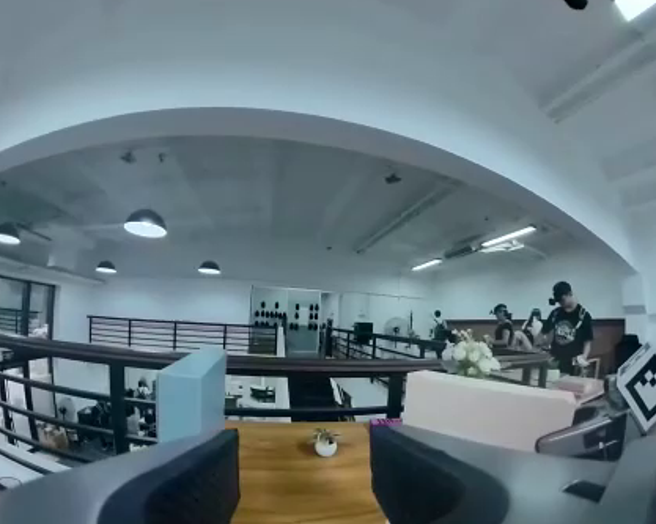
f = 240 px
How far away from the viewer does the blue-grey slab at (191, 394) sit? Tell me briefly.

Estimated at 23.0 cm.

Quick one: point (361, 128) or point (320, 447), which is farther out from the camera? Tell me briefly.

Point (361, 128) is the more distant one.

Which is farther from the spot the photo was taken from, point (315, 109) or point (411, 206)? Tell me briefly.

Point (411, 206) sits farther back.

